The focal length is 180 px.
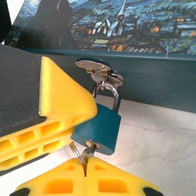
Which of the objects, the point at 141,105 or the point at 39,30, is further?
the point at 141,105

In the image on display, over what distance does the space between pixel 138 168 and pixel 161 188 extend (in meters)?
0.019

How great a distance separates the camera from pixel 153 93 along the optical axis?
0.409ft

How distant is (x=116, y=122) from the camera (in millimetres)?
104

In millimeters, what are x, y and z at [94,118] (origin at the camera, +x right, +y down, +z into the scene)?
(-2, 11, 98)

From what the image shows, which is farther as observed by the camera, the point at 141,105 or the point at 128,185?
the point at 141,105

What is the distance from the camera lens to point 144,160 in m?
0.134

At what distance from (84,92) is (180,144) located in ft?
0.259

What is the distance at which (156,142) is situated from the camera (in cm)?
13.5

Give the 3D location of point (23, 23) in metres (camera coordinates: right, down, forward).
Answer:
(-0.058, -0.057, 0.135)

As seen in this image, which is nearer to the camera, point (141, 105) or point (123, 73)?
point (123, 73)

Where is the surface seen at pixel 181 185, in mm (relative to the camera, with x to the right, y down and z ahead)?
(53, 56, 119)

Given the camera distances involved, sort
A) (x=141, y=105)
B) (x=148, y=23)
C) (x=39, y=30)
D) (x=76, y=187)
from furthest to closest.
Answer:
(x=141, y=105) > (x=39, y=30) > (x=148, y=23) > (x=76, y=187)

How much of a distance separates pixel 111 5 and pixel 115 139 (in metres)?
0.076

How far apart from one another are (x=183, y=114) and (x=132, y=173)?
56mm

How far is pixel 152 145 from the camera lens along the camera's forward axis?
0.445 feet

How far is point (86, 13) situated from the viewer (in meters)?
0.110

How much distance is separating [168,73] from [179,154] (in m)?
0.066

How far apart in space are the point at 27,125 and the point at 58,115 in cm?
1.4

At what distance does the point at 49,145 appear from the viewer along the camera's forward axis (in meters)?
0.101

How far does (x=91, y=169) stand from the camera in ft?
0.253

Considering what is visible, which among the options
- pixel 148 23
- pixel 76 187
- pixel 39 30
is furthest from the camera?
pixel 39 30

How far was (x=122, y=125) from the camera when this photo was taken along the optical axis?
151 mm
